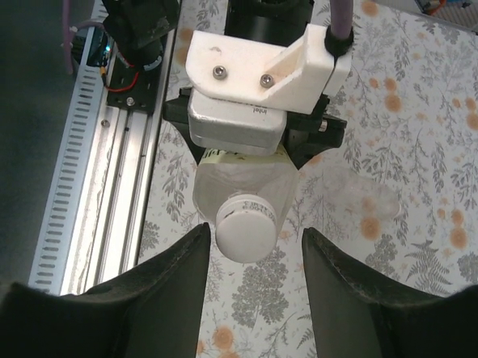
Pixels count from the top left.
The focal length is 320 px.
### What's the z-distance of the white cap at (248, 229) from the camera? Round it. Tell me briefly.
Roughly 15 centimeters.

